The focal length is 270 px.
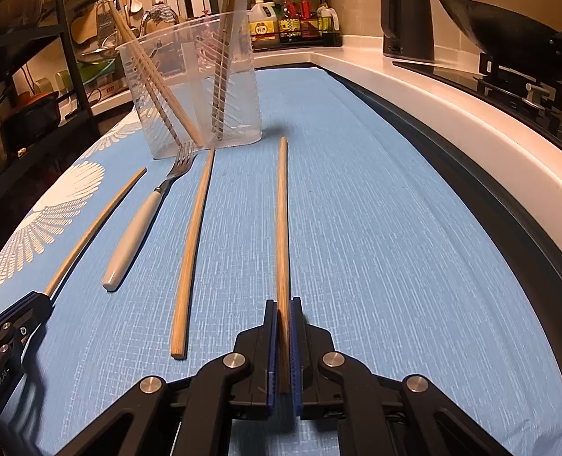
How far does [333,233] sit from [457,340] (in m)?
0.098

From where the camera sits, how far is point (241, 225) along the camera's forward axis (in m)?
0.183

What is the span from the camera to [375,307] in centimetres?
12.4

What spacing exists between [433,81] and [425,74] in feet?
0.204

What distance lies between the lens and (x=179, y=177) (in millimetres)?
249

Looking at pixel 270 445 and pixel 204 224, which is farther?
pixel 204 224

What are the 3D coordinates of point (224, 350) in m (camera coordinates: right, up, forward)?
(-0.026, -0.057, 0.114)

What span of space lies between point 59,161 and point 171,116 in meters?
0.894

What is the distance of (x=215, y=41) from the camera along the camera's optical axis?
22.2 centimetres

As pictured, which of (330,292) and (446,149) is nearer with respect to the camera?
(330,292)

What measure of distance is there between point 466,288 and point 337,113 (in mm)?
291

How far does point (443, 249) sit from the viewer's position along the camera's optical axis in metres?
0.145

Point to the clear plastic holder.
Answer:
[194,100]

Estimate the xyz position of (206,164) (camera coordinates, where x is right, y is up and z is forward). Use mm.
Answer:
(-74, 64, 259)

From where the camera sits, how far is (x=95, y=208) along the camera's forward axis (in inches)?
9.33

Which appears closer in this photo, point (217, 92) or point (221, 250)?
point (221, 250)

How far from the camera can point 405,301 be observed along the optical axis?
0.123 meters

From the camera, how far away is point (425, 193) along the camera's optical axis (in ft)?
0.625
